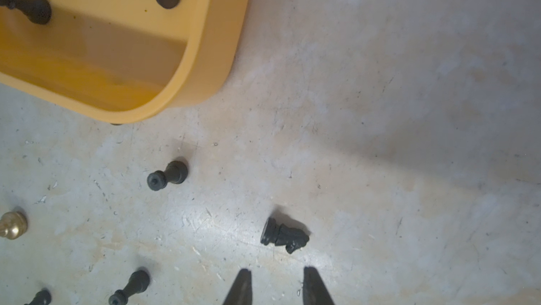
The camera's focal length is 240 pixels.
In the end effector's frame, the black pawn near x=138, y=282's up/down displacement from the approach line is 10.2 centimetres down.
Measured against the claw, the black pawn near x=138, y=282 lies left.
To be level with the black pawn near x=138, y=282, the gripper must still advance 6.1 centimetres.
